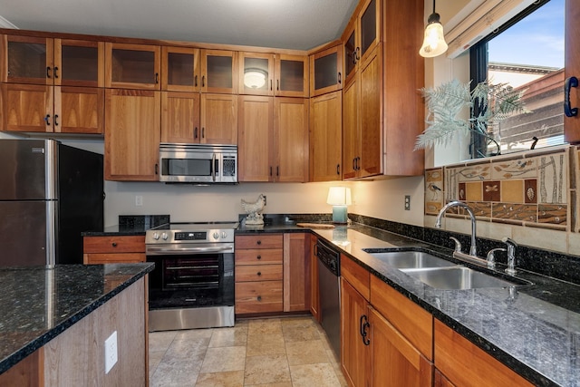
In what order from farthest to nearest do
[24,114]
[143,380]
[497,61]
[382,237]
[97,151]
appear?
[97,151] > [24,114] > [382,237] > [497,61] > [143,380]

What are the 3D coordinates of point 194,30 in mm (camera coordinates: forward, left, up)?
(2598, 931, 1588)

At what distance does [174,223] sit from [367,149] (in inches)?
84.8

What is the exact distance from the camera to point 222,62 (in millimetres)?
2664

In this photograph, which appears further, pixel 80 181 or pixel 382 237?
pixel 80 181

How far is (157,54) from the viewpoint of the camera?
2.54m

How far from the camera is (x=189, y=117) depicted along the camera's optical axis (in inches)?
102

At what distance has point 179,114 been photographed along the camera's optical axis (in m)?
2.59

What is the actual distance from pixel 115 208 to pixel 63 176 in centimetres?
71

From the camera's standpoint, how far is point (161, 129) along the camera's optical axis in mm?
2566

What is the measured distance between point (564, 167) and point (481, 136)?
24.5 inches

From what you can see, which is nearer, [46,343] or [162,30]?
[46,343]

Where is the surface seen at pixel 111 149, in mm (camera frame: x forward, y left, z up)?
(2510, 1675, 418)

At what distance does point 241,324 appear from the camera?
95.7 inches

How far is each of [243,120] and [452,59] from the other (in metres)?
1.80

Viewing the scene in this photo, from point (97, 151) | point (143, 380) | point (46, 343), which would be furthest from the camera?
point (97, 151)

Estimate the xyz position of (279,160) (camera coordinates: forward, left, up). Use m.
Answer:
(2.73, 0.11, 0.33)

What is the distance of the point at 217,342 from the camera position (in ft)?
7.05

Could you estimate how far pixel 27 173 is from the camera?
207 cm

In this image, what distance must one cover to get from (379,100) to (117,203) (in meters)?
2.76

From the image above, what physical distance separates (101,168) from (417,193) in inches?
118

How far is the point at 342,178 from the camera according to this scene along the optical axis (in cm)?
255

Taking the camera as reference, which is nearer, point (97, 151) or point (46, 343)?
point (46, 343)
